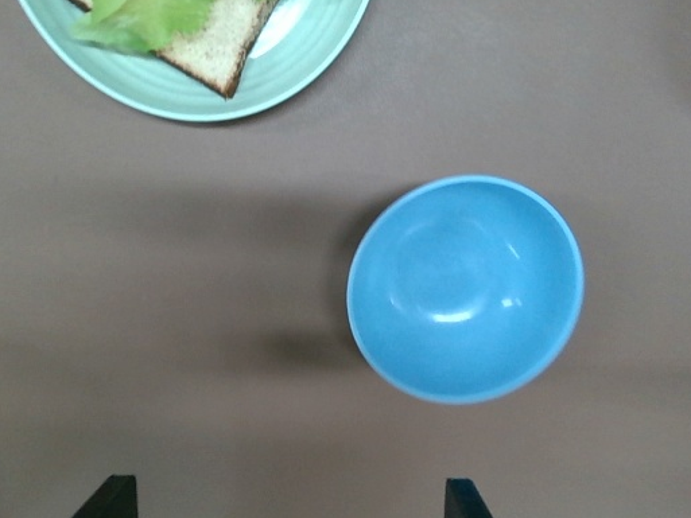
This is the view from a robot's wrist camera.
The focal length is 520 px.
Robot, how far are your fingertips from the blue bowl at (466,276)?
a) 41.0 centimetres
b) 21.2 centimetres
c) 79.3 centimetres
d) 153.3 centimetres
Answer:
b) 21.2 centimetres
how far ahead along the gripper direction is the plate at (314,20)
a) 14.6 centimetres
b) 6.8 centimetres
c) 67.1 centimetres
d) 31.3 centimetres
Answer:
a) 14.6 centimetres
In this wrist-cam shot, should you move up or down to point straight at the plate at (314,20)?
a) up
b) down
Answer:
a) up
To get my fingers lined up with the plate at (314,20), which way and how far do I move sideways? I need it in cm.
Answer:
0.4 centimetres right
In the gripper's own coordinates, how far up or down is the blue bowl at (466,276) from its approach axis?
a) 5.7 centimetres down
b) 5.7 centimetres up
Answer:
b) 5.7 centimetres up
